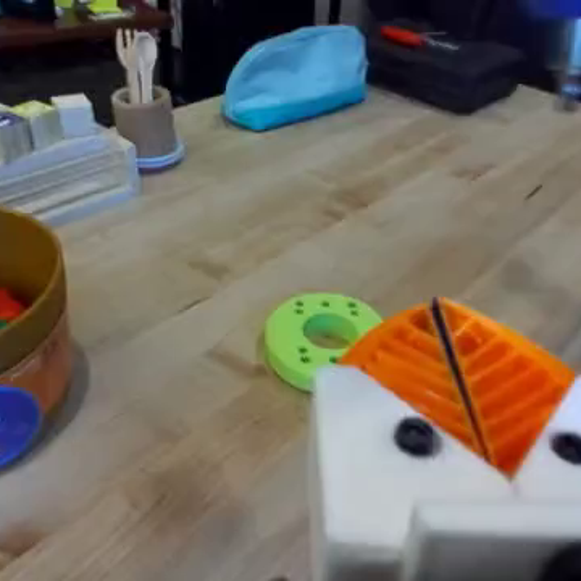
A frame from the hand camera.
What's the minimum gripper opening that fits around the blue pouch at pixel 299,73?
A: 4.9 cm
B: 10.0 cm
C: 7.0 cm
B
